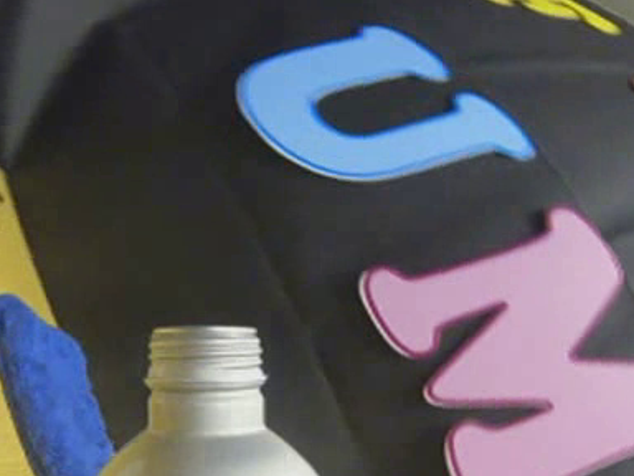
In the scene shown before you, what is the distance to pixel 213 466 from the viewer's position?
10.1 cm

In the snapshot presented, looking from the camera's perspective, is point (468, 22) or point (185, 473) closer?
point (185, 473)

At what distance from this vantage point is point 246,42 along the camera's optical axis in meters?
0.637

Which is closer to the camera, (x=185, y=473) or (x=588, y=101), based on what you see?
(x=185, y=473)

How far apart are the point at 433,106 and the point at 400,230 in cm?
20.0

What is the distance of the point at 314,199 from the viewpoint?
1.929 feet

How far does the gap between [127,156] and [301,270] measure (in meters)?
0.258

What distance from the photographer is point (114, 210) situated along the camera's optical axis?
57.8 cm

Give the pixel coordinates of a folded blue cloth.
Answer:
(48, 392)

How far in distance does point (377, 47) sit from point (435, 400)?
49.0 centimetres

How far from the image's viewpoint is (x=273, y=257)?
1.857 feet

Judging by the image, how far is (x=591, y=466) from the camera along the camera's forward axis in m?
0.501

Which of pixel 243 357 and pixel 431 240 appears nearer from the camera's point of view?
pixel 243 357

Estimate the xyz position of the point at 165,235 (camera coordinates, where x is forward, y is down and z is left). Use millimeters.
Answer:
(571, -6, 166)

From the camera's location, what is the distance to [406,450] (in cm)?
49.8

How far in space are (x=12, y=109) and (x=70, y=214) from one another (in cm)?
18.2

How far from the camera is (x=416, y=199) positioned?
59.3cm

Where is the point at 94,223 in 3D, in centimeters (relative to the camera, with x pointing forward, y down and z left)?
(57.2, -2.6, 25.2)
